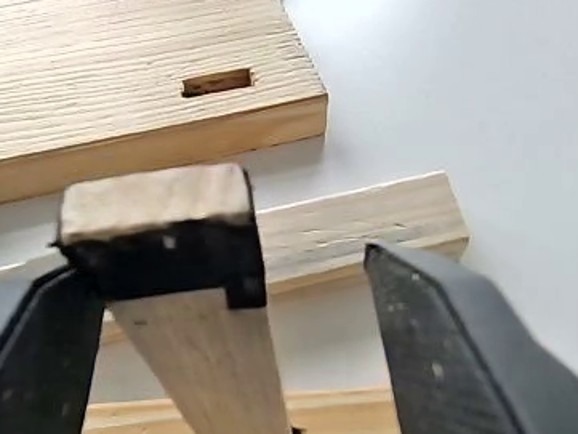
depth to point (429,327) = 7.5 cm.
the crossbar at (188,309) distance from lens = 8.4 cm.
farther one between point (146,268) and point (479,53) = Point (479,53).
